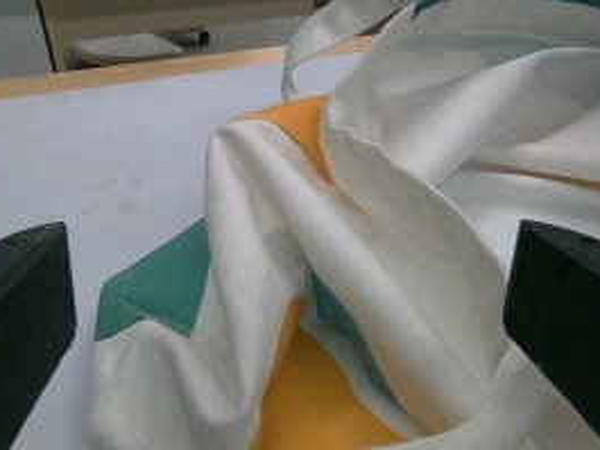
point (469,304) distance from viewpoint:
17 cm
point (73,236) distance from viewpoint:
25 cm
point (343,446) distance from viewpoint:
17 cm
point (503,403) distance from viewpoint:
10 cm
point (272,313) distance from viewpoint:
16 cm
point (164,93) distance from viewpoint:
40 cm
